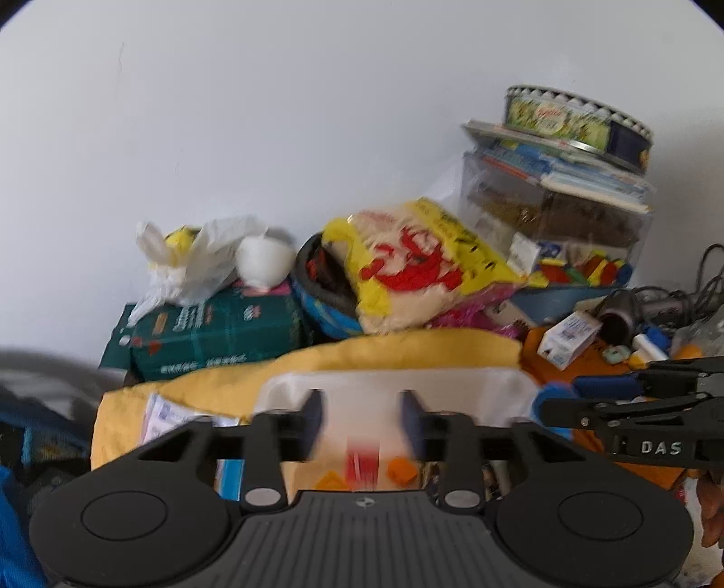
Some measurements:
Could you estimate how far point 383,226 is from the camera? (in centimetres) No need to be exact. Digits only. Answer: 46
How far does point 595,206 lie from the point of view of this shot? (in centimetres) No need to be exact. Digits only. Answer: 43
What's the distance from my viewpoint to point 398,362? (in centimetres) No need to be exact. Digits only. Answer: 44
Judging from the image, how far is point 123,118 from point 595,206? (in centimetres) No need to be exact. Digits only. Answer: 78
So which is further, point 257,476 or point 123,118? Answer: point 123,118
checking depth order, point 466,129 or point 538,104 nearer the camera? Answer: point 538,104
